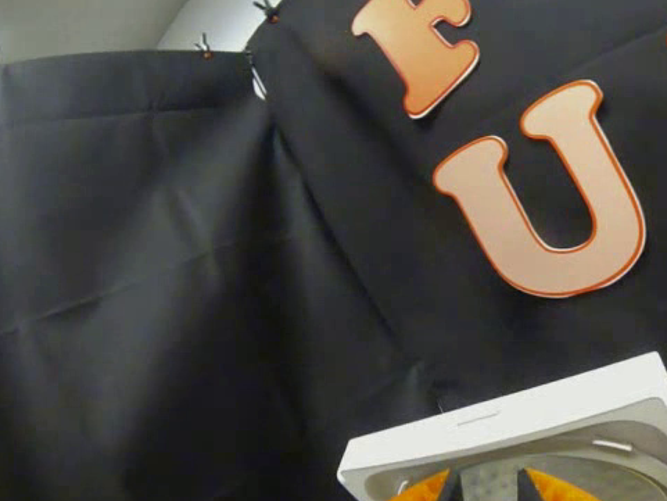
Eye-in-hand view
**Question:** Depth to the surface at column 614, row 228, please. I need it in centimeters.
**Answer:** around 53.4 centimeters

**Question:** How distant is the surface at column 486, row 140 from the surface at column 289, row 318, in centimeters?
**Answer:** around 50.4 centimeters

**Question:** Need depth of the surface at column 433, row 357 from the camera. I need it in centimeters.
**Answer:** around 90.0 centimeters

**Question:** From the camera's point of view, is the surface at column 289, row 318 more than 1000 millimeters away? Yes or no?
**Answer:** no

